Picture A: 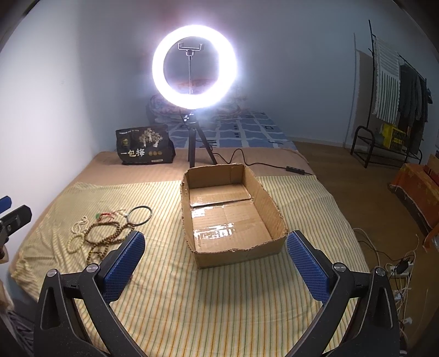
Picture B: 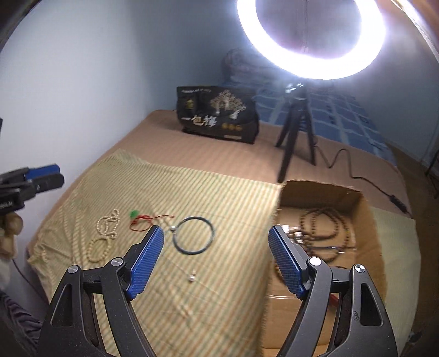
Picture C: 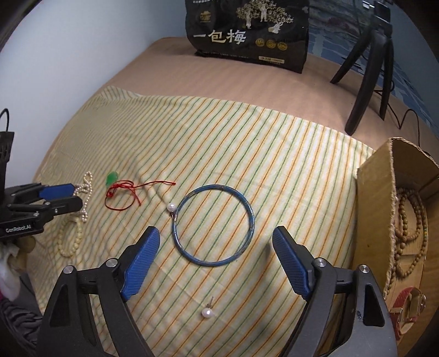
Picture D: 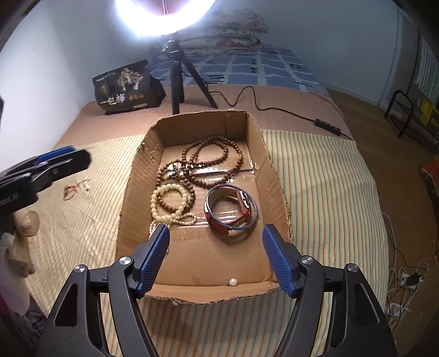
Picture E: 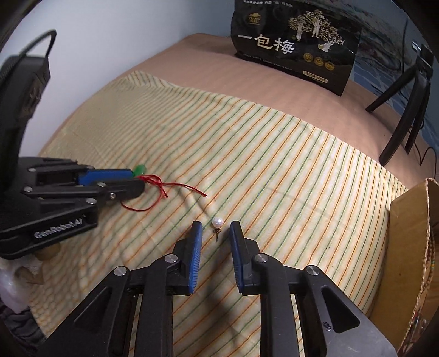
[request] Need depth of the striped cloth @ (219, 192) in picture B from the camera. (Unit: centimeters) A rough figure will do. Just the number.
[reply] 33
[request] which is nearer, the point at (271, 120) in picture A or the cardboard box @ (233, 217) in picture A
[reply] cardboard box @ (233, 217) in picture A
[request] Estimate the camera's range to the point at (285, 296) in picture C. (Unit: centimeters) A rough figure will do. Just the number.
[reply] 10
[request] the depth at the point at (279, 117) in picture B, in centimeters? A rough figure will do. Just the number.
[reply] 58
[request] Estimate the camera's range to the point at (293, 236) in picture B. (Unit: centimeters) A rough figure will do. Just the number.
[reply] 23
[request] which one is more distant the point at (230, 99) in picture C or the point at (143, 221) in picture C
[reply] point at (230, 99) in picture C
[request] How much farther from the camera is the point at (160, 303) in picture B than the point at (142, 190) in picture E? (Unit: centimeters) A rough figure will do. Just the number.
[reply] 5
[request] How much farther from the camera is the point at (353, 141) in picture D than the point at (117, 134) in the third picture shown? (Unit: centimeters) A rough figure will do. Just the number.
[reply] 7
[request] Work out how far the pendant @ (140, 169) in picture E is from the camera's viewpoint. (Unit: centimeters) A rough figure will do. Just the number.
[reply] 16
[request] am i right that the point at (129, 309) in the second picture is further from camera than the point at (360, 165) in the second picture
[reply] no
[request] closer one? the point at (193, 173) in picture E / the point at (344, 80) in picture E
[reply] point at (193, 173) in picture E
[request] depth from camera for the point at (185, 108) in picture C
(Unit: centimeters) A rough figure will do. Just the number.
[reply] 21
